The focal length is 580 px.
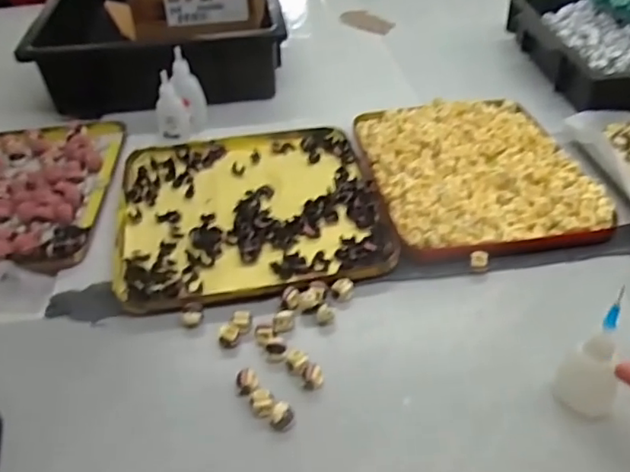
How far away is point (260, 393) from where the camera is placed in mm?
391

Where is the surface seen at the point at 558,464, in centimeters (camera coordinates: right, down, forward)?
(14.8, 13.9, 35.2)

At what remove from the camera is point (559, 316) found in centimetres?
45.4

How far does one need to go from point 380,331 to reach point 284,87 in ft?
1.57

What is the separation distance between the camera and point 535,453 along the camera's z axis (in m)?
0.36

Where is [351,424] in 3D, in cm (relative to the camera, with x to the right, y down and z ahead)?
(2.4, 12.7, 38.7)

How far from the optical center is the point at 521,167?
22.48 inches

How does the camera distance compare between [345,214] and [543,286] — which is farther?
[345,214]

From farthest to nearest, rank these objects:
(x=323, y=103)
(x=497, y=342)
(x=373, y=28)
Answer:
(x=373, y=28) → (x=323, y=103) → (x=497, y=342)

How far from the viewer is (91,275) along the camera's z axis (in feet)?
1.67

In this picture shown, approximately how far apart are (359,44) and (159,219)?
0.49 metres

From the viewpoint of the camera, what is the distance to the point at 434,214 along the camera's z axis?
51.7 cm

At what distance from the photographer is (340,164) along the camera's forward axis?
0.62 metres

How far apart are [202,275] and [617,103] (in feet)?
1.59

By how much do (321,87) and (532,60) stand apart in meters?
0.29

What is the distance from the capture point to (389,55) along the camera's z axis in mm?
873

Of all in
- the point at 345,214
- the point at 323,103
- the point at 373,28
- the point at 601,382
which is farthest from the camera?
the point at 373,28

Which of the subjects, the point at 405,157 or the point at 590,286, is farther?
the point at 405,157

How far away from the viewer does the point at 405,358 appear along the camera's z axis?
1.408 ft

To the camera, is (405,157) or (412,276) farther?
(405,157)

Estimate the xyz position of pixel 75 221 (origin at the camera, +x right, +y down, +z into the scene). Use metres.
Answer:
(-0.230, -0.013, 0.554)

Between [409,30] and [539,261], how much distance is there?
529 millimetres

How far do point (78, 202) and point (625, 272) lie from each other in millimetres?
500
